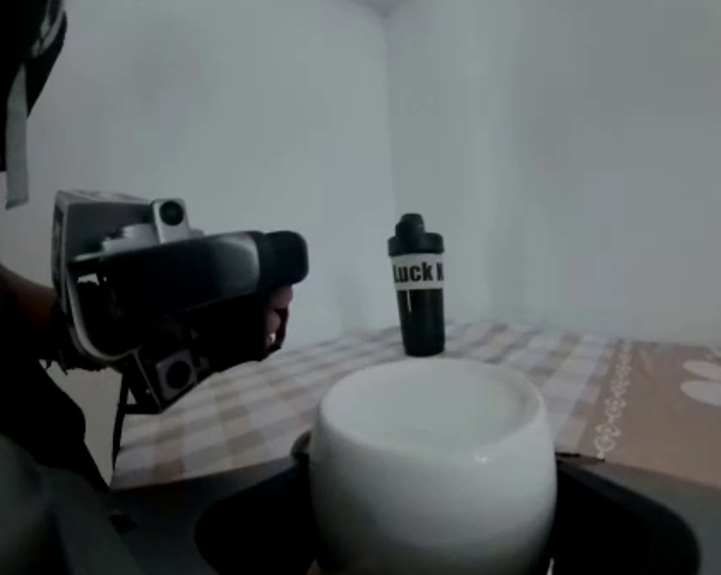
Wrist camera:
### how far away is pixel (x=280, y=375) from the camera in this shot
0.387 metres.

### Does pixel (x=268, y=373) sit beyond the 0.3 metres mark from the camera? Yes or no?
Yes.

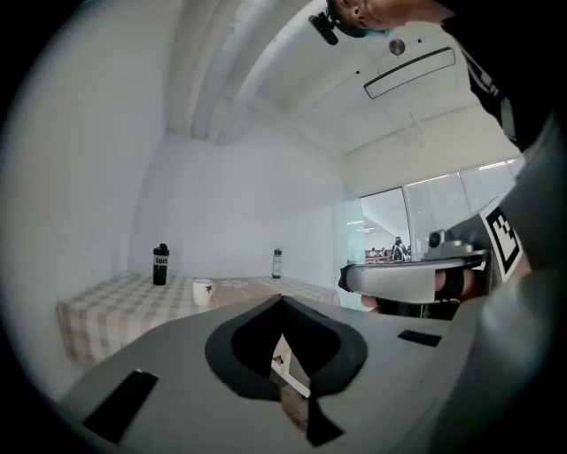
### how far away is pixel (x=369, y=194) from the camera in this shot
2.700 metres.

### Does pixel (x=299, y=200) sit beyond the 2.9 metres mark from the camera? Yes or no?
No.

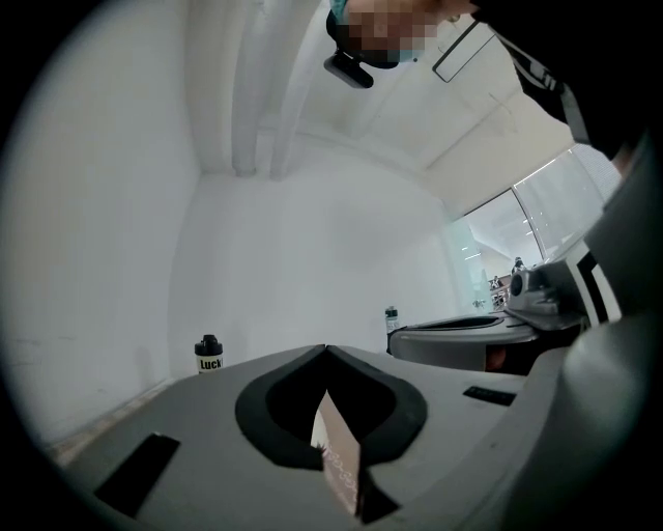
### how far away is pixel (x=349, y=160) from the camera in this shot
1.359 metres.

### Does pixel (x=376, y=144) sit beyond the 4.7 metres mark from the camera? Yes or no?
No.

